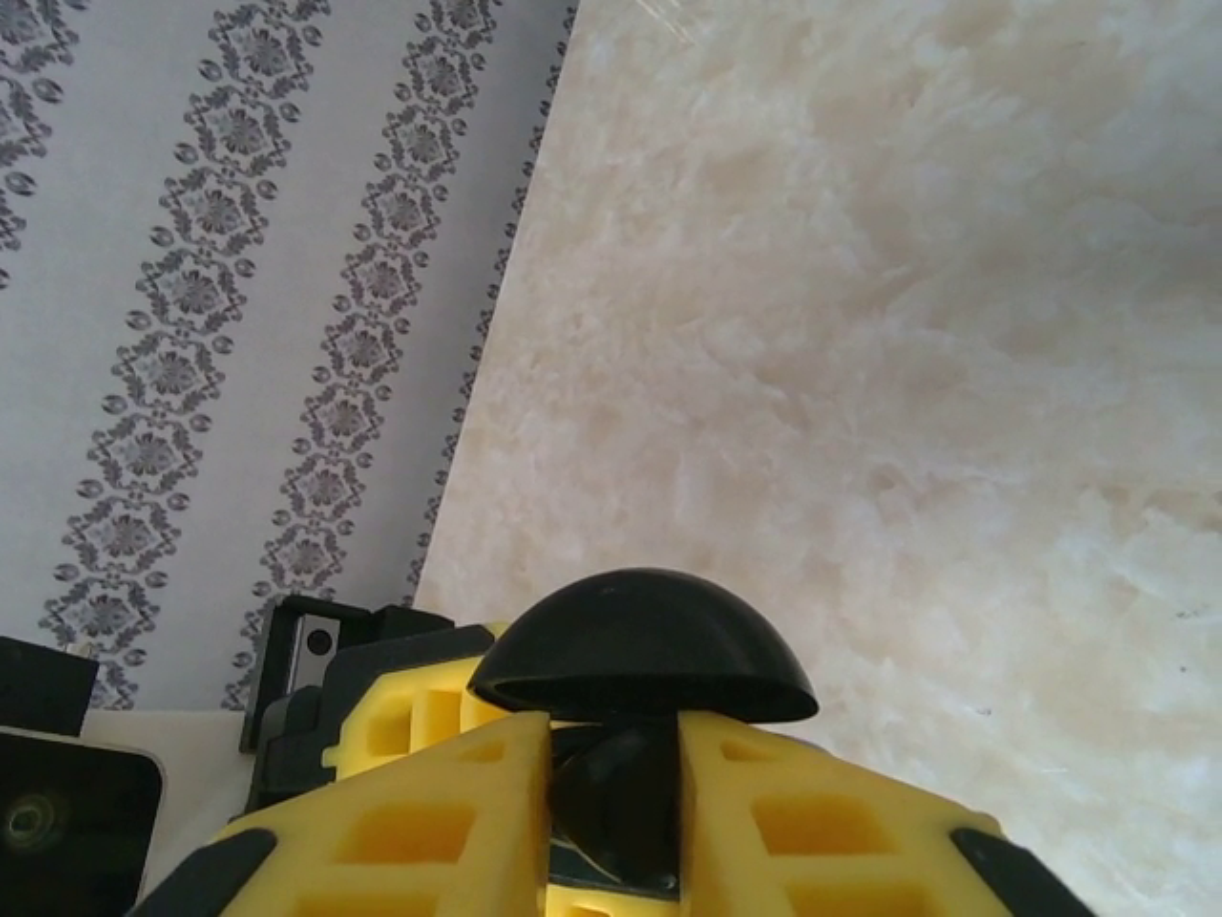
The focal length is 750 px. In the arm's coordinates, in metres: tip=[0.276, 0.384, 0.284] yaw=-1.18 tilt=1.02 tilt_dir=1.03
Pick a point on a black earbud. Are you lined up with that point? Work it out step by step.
Black earbud: pixel (623, 799)
Where the gripper would land, going straight down: (616, 750)
Error right in the image ≈ 0.002 m
Error up in the image ≈ -0.005 m
Image right, in the arm's axes = (cos(yaw), sin(yaw)) = (cos(-1.18), sin(-1.18)) = (0.381, -0.925)
Image up, in the arm's axes = (-sin(yaw), cos(yaw)) = (0.925, 0.381)
Move = error right * image right + error up * image up = 0.002 * (0.381, -0.925) + (-0.005) * (0.925, 0.381) = (-0.004, -0.004) m
Goal = tip + move = (0.276, 0.384) + (-0.004, -0.004) = (0.272, 0.380) m
Length of the move = sqrt((-0.004)^2 + (-0.004)^2) = 0.006 m
Lined up (within 0.02 m)? 0.006 < 0.02, so yes
